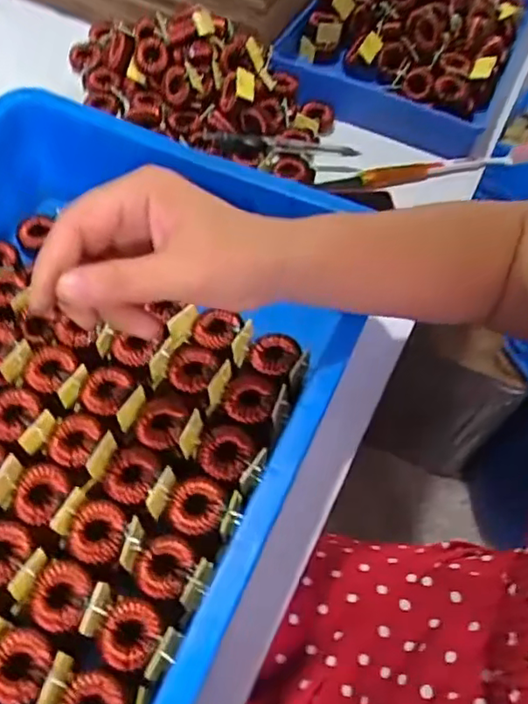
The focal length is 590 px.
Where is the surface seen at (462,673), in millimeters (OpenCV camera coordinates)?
(119, 195, 353)

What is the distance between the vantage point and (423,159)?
1.944ft

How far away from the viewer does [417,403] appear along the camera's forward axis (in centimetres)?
91.0

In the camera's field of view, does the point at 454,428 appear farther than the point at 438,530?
No

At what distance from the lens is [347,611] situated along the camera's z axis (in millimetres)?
470

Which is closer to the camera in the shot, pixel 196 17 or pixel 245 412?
pixel 245 412

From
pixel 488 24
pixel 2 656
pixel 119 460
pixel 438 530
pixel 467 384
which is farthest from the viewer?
pixel 438 530

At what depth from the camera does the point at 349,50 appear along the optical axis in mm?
634

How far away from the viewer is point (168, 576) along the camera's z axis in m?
0.309

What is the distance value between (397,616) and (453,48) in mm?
547

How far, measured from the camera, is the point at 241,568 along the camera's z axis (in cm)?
29.8

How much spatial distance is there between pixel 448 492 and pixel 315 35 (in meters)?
0.832

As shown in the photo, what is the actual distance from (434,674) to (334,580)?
0.138m

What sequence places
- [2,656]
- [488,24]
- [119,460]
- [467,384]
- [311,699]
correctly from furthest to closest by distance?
[467,384] → [488,24] → [311,699] → [119,460] → [2,656]

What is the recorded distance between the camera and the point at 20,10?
28.67 inches

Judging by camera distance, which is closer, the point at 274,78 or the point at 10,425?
the point at 10,425

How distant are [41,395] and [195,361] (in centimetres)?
10.2

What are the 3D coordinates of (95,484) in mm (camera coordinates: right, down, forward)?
(-103, 81, 348)

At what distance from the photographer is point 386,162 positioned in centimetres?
58.6

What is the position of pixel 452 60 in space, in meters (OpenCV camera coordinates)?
(0.185, -0.286, 0.622)

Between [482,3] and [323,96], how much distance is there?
0.622 feet

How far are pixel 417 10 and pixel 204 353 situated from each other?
441mm

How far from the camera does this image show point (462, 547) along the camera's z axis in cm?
53.0
